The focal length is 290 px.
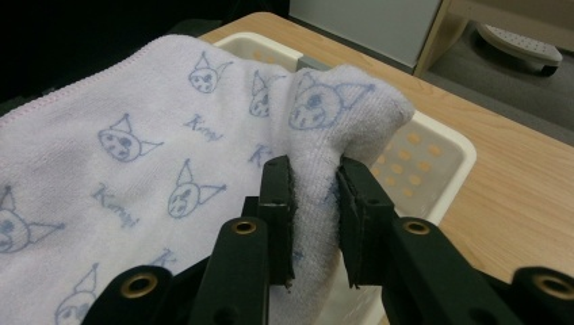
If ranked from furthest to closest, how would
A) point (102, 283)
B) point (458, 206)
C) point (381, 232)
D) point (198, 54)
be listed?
point (458, 206)
point (198, 54)
point (102, 283)
point (381, 232)

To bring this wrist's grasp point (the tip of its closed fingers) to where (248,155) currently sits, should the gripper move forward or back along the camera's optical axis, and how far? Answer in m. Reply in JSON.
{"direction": "forward", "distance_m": 0.020}

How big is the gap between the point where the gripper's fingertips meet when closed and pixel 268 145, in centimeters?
2.9

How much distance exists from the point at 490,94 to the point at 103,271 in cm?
156.0

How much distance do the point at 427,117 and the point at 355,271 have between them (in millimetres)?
148

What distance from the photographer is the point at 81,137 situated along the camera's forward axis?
0.133 meters

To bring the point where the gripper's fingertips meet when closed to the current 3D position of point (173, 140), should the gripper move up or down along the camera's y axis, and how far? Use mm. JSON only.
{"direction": "up", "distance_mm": 20}

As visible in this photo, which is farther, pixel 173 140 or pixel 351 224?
pixel 173 140

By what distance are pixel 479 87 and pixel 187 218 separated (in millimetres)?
1549

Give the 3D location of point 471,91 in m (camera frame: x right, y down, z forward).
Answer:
(0.825, -0.319, 1.293)

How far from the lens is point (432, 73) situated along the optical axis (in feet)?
4.496

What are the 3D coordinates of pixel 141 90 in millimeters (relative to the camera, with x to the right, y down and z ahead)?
(-79, -40, 160)

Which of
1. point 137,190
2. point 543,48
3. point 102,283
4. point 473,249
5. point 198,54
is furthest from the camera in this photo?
point 543,48

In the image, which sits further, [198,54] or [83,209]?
[198,54]

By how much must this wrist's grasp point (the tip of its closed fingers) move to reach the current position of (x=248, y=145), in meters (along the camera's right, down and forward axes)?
(-0.026, -0.016, 0.024)

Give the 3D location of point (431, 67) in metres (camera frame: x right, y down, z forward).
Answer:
(0.698, -0.462, 1.403)

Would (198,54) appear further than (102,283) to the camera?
Yes

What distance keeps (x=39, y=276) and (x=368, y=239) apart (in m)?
0.123

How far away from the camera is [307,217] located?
91mm

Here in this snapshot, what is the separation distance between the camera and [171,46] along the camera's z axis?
0.549 ft

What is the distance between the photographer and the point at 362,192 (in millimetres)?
80

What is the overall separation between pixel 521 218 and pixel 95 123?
12.10 inches

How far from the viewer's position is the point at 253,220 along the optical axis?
0.074 meters

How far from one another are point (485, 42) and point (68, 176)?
1.959m

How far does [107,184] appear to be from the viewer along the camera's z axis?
13.1 centimetres

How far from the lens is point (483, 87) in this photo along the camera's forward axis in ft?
4.310

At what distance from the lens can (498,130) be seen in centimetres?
30.4
